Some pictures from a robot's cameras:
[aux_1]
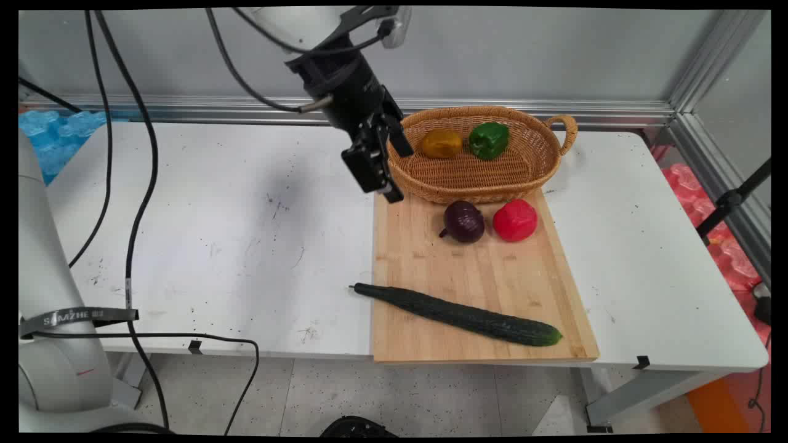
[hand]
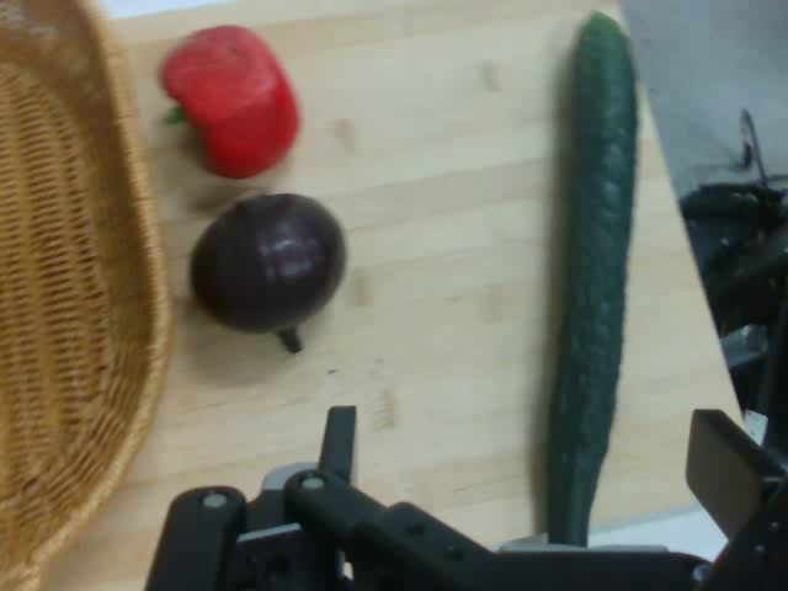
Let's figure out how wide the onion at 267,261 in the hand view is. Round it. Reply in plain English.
The estimated width of the onion at 267,261 in the hand view is 0.07 m.

